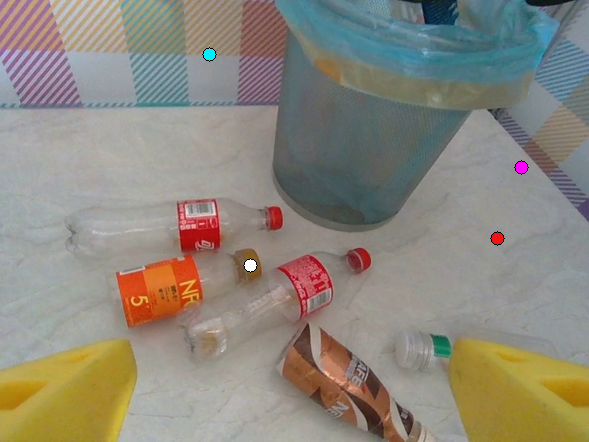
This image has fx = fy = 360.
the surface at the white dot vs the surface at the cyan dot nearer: The surface at the white dot.
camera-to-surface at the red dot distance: 55.5 centimetres.
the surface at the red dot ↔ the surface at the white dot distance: 39.5 centimetres.
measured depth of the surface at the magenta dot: 68.6 centimetres.
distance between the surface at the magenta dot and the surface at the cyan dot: 60.8 centimetres.
